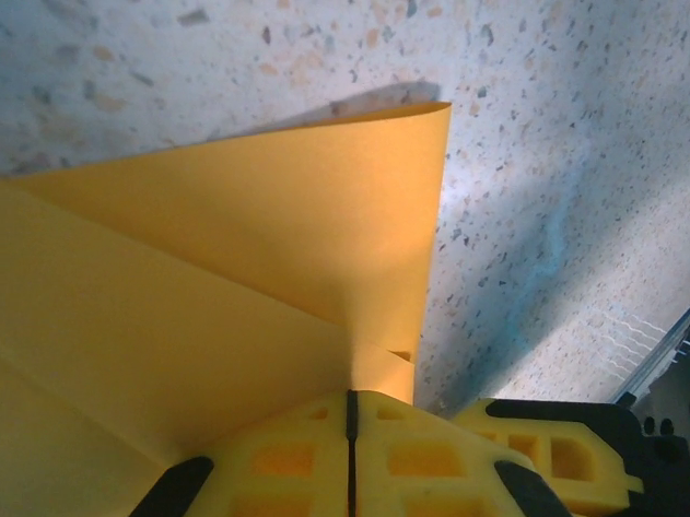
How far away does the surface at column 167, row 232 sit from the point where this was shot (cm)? 5.5cm
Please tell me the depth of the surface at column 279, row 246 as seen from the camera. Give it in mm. 66mm
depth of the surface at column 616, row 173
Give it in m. 0.153m
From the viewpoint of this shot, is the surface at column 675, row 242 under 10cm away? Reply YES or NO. NO
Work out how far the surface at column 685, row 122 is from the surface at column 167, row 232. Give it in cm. 22.0cm
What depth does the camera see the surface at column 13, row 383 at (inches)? 1.9in
